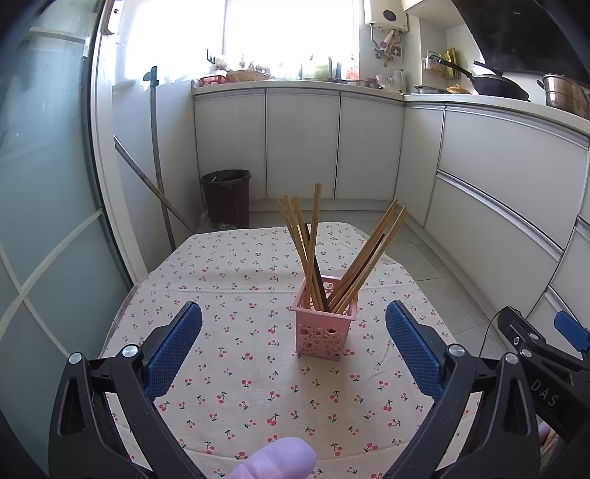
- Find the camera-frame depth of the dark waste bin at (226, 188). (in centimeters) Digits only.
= 98.0
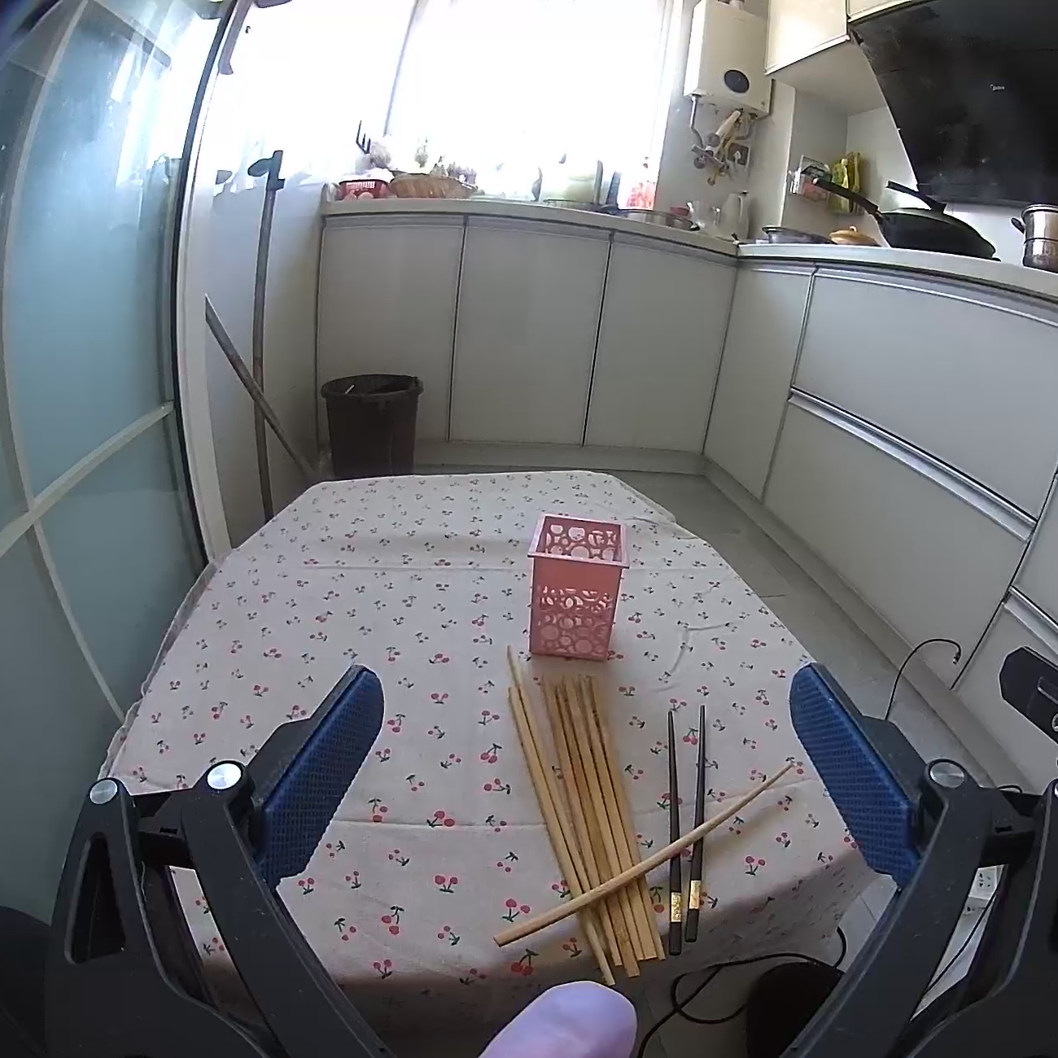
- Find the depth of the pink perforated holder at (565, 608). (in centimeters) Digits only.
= 40.1
